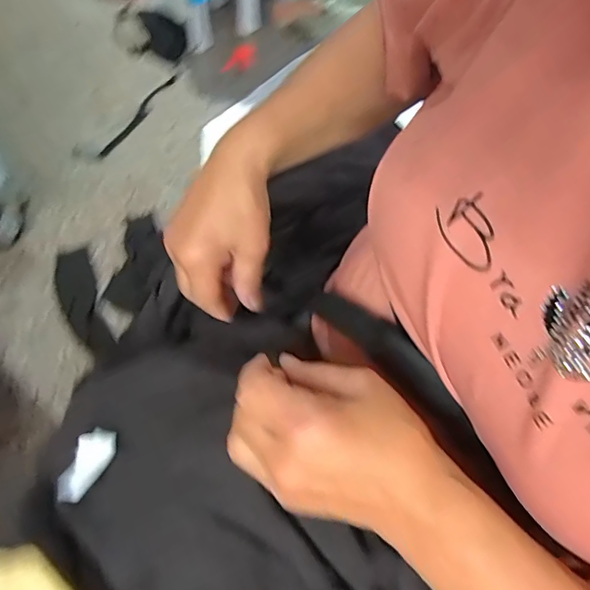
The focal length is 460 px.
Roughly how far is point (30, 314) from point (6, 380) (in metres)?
0.18

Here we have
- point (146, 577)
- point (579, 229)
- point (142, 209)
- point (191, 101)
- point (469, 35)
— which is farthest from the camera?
point (191, 101)

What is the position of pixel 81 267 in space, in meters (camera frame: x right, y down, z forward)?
(-0.547, -0.069, 1.174)

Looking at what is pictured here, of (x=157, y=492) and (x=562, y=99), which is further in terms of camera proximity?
(x=157, y=492)

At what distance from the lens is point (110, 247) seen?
47.70 inches

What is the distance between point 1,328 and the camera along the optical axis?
3.693 ft

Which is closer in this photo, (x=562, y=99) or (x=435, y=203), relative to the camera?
(x=562, y=99)

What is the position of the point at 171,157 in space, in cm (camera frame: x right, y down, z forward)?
(-36.9, -40.9, 136.6)

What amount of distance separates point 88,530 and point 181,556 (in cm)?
6.5

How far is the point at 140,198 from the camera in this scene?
1271 millimetres

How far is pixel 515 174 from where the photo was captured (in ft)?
0.63

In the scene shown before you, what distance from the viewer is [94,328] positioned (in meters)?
1.10

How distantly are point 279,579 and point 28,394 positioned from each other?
3.033ft

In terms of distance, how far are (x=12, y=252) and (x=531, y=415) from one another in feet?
4.18

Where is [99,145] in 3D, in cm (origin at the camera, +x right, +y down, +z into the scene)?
(-58.6, -45.0, 137.9)

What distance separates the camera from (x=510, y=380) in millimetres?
205

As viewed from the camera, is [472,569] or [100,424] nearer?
[472,569]

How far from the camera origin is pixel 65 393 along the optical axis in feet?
3.32

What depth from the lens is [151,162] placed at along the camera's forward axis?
1335 mm

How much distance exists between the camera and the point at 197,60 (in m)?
1.54

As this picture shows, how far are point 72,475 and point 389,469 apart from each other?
227 millimetres

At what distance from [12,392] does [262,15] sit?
154.6 cm

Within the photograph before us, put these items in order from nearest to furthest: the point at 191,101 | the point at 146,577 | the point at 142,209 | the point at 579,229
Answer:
the point at 579,229 → the point at 146,577 → the point at 142,209 → the point at 191,101
